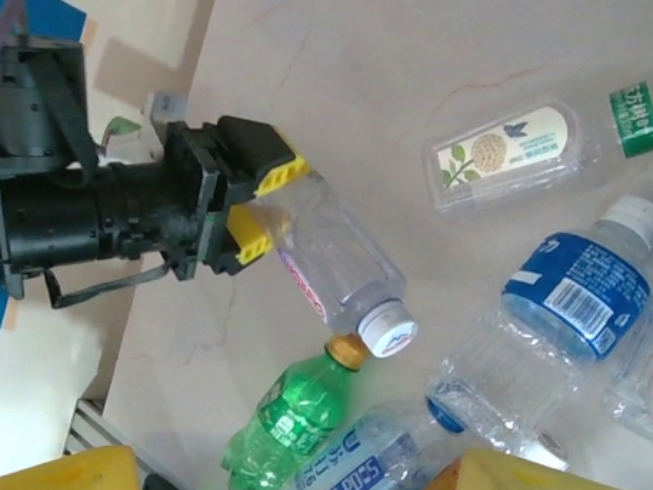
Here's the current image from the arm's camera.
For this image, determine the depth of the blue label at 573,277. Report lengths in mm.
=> Roughly 289 millimetres.
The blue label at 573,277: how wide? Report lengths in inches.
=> Just about 1.7 inches.
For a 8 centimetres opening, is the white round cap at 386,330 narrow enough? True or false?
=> true
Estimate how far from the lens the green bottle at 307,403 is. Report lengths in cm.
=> 41.5 centimetres, roughly.
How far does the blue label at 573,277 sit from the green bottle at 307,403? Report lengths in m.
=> About 0.206 metres apart.
